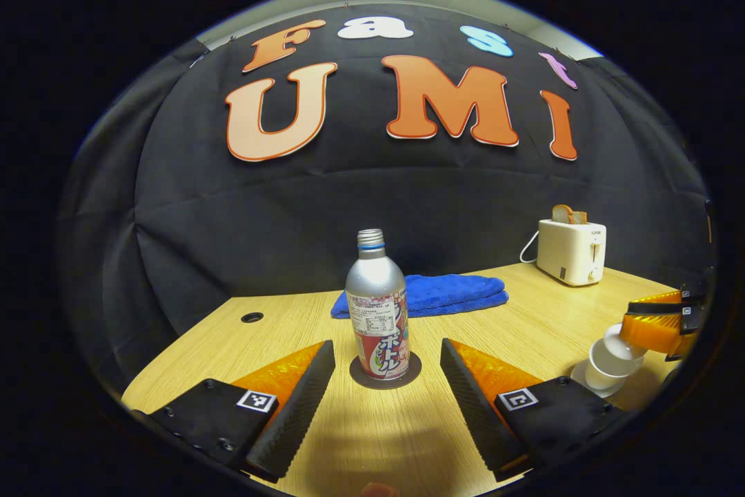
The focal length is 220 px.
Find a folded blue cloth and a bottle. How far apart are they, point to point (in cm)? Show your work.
Folded blue cloth: at (454, 293), depth ≈ 40.1 cm
Bottle: at (377, 310), depth ≈ 19.8 cm
Gap in the image plane ≈ 14.6 cm
Depth gap = 40.1 - 19.8 = 20.3 cm
Distance = sqrt(gap in the image plane^2 + depth gap^2) = sqrt(14.6^2 + 20.3^2) = 25.0 cm
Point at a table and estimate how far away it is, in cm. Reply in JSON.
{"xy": [270, 325], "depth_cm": 38.3}
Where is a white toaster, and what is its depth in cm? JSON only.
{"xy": [571, 252], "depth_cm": 36.7}
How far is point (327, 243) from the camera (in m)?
0.510
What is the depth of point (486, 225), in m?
0.533
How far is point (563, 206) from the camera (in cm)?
41.6
